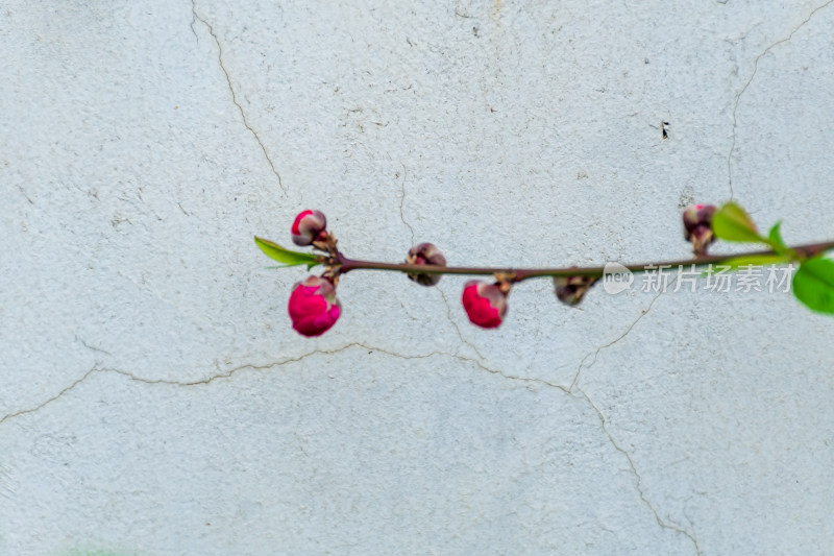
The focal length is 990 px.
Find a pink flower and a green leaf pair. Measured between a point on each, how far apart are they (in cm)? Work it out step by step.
Pink flower: pixel (314, 306), depth ≈ 25.0 cm
Green leaf pair: pixel (286, 255), depth ≈ 25.0 cm
Offset across the image ≈ 1.5 cm
Depth offset = 25.0 − 25.0 = 0.0 cm
Distance = √(offset across the image² + depth offset²) = √(1.5² + 0.0²) = 1.5 cm
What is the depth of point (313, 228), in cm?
26.7
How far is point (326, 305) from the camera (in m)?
0.25
